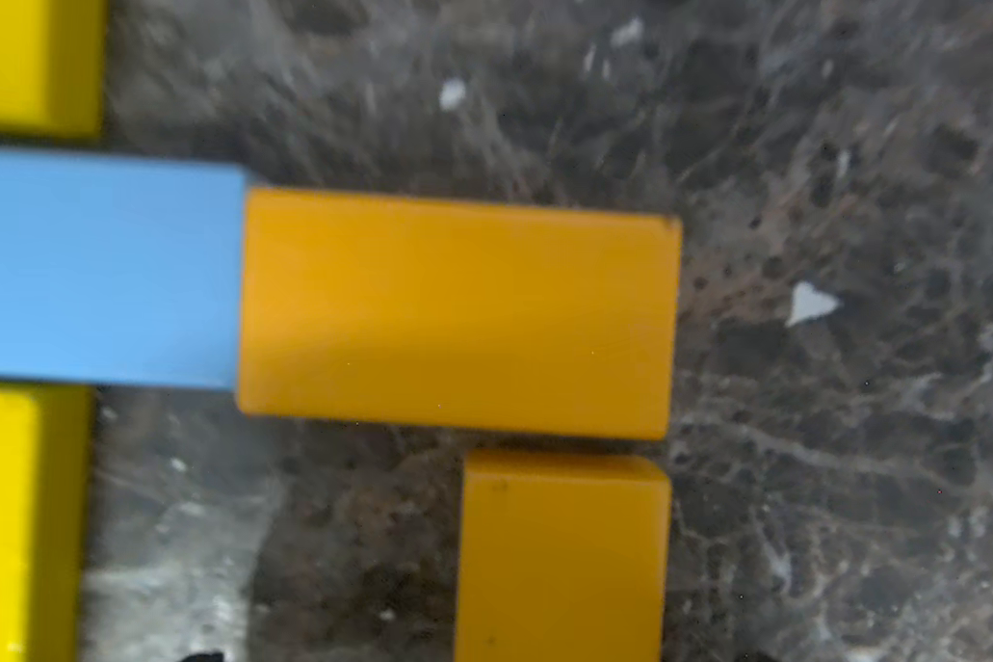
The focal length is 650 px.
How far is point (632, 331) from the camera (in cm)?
9.1
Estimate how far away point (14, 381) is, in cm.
9.2
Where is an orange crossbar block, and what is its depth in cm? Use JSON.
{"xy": [420, 310], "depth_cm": 9.0}
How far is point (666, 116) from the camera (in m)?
0.104
